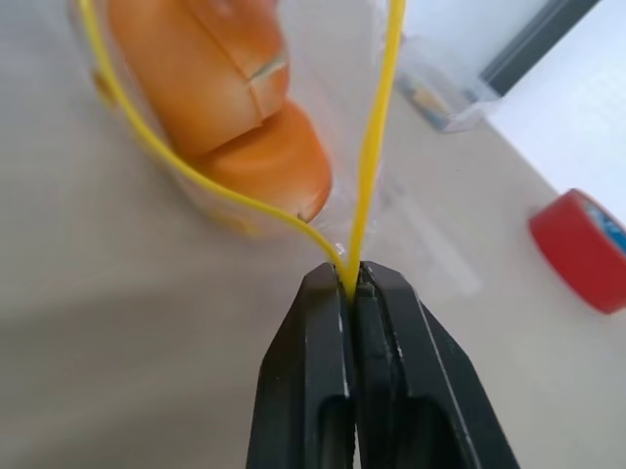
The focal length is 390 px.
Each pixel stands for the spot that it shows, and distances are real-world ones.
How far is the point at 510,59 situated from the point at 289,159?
28.64 inches

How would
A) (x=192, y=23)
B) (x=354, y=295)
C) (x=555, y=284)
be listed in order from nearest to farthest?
(x=354, y=295) < (x=192, y=23) < (x=555, y=284)

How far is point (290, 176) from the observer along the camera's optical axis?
0.459 feet

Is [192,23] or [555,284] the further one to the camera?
[555,284]

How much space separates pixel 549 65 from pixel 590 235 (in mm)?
486

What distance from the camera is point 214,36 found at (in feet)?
0.367

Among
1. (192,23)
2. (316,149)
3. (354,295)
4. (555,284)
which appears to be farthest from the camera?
(555,284)

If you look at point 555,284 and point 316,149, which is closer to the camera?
point 316,149

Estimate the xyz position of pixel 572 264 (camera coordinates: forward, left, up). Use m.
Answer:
(0.332, -0.233, -0.026)

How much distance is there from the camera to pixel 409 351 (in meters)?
0.062

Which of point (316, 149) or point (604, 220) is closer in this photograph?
point (316, 149)

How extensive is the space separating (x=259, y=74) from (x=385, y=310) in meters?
0.087

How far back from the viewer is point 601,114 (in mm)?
627

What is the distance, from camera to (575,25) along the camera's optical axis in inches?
24.84

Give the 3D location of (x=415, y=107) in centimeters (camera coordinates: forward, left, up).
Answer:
(40.2, -11.4, 13.4)

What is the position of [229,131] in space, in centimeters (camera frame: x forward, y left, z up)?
(12.5, 2.5, 3.4)

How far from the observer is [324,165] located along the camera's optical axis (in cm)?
15.4

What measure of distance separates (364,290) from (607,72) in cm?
76.9

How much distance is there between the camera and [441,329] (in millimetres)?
68

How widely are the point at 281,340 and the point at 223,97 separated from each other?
8.2cm

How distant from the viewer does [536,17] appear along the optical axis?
664 mm

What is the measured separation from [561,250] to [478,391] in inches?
13.54

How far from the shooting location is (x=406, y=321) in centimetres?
6.7
